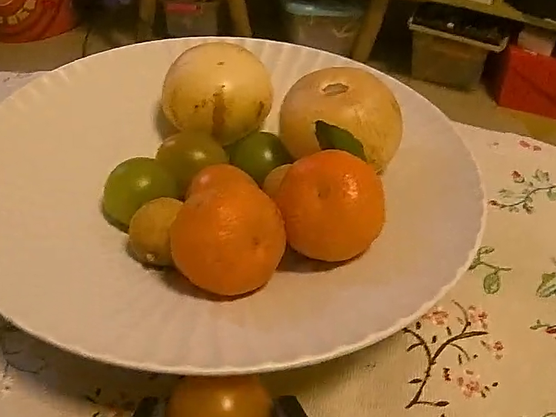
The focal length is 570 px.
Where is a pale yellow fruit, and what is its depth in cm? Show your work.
Pixel: (344, 98)
Edges: (281, 106), (402, 124)
Apparent span = sqrt((402 - 281)^2 + (124 - 106)^2) = 122 px
Real span ≈ 4.9 cm
Distance = focal length * real span / apparent span = 570 * 4.9 / 122 = 22.9 cm
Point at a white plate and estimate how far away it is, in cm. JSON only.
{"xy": [31, 240], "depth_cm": 20.2}
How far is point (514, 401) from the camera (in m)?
0.175
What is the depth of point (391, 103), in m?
0.213
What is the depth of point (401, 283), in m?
0.175
